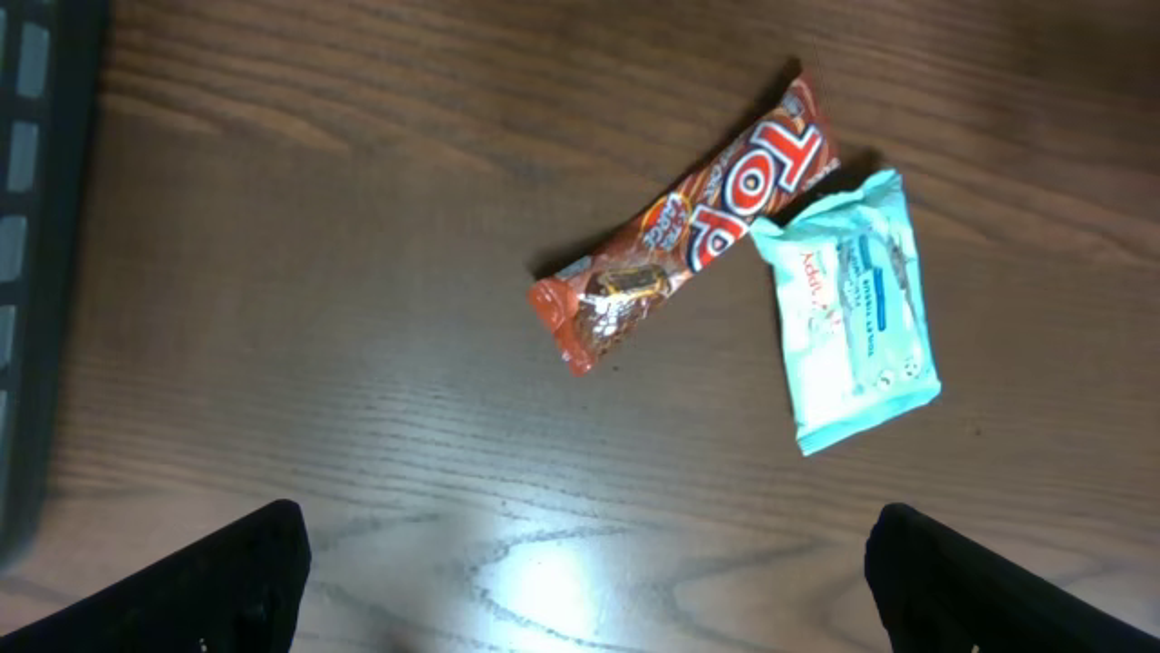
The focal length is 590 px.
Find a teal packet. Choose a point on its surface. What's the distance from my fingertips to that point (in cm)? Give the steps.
Where the fingertips would meet: at (579, 536), depth ~ 9.5 cm
Teal packet: at (843, 253), depth ~ 27.9 cm
Ahead = object depth - fingertip depth = 27.9 - 9.5 = 18.4 cm
Right of the fingertips ~ 12.4 cm
Down from the fingertips ~ -6.9 cm
Distance = sqrt(ahead**2 + right**2 + down**2) = sqrt(18.4**2 + 12.4**2 + (-6.9)**2) = 23.2 cm
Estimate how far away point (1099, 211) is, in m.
0.327
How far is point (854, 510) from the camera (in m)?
0.338
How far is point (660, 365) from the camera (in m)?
0.314
